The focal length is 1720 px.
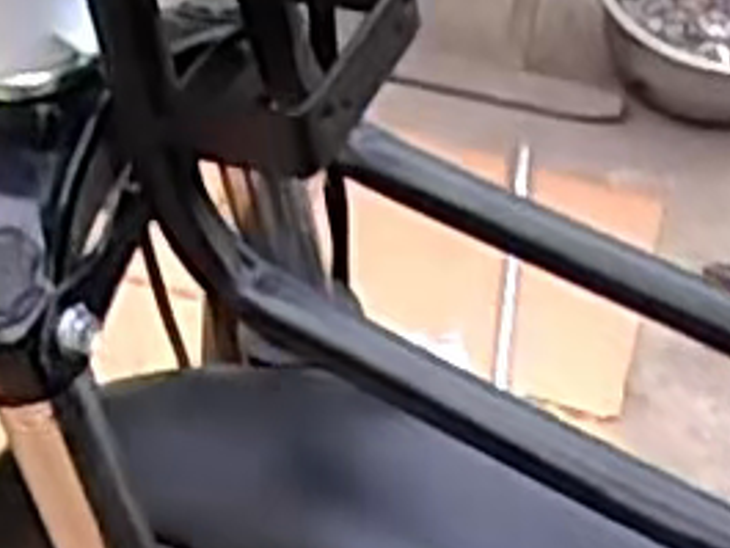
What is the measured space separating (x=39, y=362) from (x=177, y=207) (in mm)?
50

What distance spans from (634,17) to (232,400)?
2.356ft

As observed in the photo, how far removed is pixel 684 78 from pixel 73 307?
0.801 meters

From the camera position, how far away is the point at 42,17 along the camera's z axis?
16.40 inches

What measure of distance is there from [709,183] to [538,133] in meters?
0.118

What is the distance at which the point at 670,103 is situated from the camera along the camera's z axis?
1181 millimetres

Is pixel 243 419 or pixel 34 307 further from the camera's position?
pixel 243 419

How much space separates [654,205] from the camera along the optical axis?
1.099 m

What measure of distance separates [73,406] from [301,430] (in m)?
0.107

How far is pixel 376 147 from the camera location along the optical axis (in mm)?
459

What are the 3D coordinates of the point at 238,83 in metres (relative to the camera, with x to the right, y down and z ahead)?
(-0.034, -0.052, 0.466)

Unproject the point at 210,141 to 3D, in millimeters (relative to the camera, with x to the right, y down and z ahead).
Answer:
(-36, -31, 402)

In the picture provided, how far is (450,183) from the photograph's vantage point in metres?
0.467

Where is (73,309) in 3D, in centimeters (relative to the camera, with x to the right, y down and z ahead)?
(-7.0, 0.9, 40.9)

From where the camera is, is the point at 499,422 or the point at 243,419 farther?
the point at 243,419

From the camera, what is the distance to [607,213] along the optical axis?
110.5 cm

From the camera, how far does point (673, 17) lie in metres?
1.202

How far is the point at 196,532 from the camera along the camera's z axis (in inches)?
19.91

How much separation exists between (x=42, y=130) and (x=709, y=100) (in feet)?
2.562

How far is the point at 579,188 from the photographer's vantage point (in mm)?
1100

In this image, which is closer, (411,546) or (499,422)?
(499,422)
